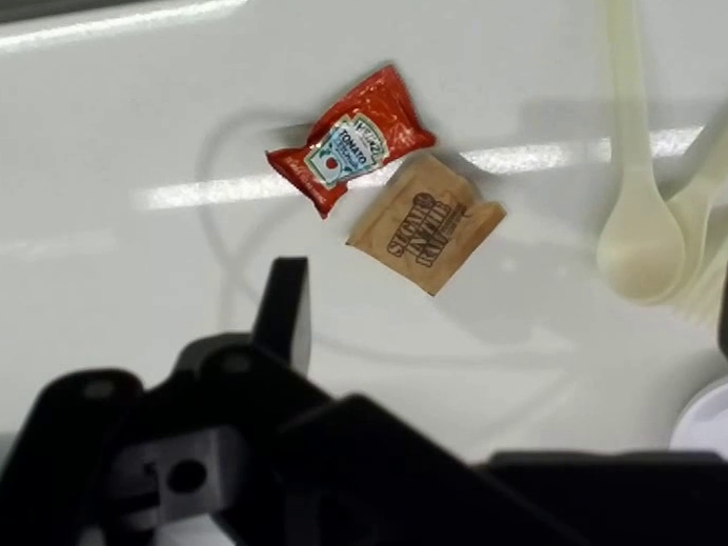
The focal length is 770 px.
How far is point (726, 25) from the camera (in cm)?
29.4
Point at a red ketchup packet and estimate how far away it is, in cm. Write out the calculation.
Position in the image: (368, 133)
Edge pixels: (292, 183), (411, 103)
Apparent size = sqrt((411 - 292)^2 + (183 - 103)^2) = 143 px
Real size: about 6.1 cm
Depth = focal length * real size / apparent size = 770 * 6.1 / 143 = 32.8 cm
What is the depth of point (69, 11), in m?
0.321
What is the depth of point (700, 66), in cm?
30.2
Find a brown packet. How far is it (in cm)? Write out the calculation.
Position in the image: (425, 224)
Edge pixels: (382, 191), (467, 258)
Apparent size = sqrt((467 - 382)^2 + (258 - 191)^2) = 108 px
Real size: about 4.8 cm
Depth = focal length * real size / apparent size = 770 * 4.8 / 108 = 34.2 cm
